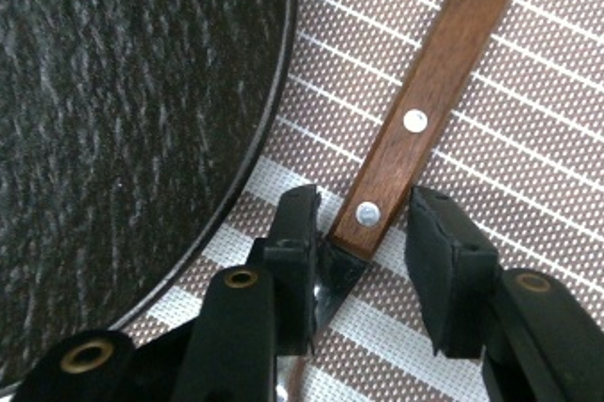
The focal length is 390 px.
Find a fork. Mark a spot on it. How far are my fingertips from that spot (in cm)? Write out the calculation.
Where the fingertips would meet: pixel (355, 210), depth ≈ 11.2 cm
Fork: pixel (402, 142), depth ≈ 9.0 cm
Ahead = object depth - fingertip depth = 9.0 - 11.2 = -2.2 cm
Right of the fingertips ≈ 0.9 cm
Down from the fingertips ≈ -1.7 cm
Distance = √(ahead² + right² + down²) = √((-2.2)² + 0.9² + (-1.7)²) = 2.9 cm
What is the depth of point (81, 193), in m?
0.11
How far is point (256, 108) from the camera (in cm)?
9.4
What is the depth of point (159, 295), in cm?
9.3
